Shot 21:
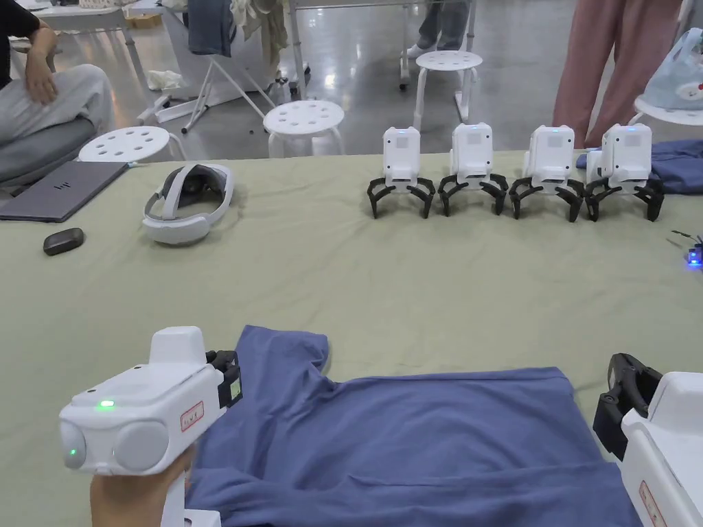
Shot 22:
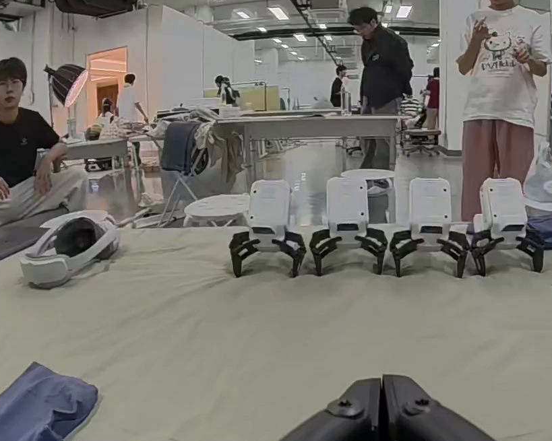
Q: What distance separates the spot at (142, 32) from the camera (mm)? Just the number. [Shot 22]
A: 6729
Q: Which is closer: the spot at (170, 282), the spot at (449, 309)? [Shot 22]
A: spot at (449, 309)
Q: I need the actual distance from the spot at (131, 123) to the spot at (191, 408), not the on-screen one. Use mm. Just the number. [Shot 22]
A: 2674
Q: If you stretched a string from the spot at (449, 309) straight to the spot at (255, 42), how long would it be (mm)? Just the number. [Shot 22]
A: 8422
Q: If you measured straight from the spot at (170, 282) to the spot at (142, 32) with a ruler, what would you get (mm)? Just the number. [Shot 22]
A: 7414
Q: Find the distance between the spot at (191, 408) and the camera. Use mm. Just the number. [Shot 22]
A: 425
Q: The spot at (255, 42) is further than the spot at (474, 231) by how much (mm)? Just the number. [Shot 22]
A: 7194
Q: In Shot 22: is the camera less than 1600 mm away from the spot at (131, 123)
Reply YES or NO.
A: NO
